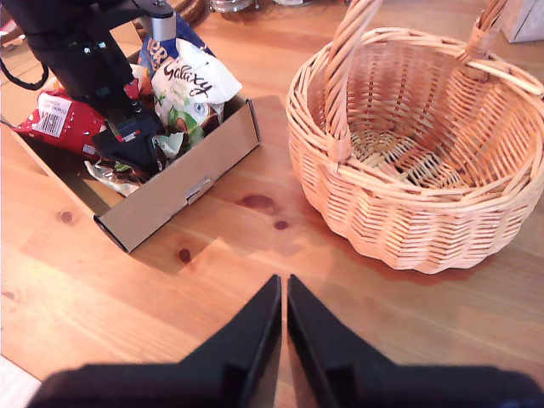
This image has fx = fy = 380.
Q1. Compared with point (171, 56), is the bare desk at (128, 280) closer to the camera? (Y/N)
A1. Y.

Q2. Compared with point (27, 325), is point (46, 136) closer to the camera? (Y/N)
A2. N.

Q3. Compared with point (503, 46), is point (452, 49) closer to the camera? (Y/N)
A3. Y.

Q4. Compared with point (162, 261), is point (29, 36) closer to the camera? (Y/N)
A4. Y.

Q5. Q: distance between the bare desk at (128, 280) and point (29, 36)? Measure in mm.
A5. 225 millimetres.

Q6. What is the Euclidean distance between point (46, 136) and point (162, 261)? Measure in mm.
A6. 207 millimetres.

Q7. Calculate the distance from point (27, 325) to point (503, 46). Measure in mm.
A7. 647 millimetres.

